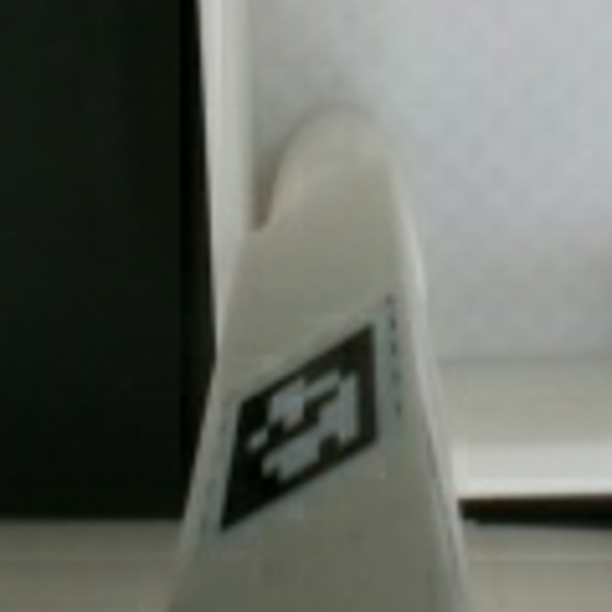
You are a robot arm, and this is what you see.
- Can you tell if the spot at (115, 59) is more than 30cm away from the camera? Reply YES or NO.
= NO
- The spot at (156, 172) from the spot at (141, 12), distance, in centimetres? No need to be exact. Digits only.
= 2
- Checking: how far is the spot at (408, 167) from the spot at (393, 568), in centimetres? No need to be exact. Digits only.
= 12
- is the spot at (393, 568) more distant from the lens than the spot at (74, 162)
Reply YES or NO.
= NO
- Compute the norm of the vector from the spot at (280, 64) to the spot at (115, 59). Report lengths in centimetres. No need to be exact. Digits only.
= 4
